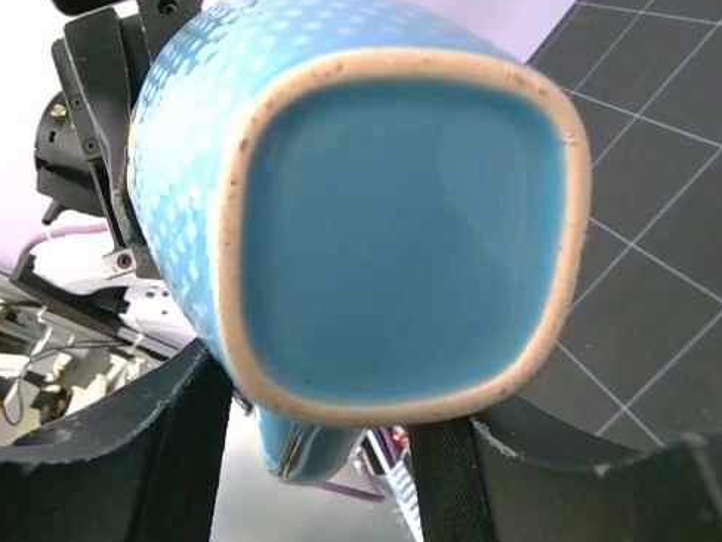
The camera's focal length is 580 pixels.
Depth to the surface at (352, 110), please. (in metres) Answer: ~0.07 m.
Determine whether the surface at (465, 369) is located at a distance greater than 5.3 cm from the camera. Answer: Yes.
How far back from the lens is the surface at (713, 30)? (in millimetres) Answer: ~567 mm.
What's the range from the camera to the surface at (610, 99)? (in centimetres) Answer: ~63 cm.
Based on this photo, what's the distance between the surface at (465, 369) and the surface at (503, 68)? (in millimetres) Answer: ~40 mm.
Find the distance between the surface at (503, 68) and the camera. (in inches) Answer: ~3 in.
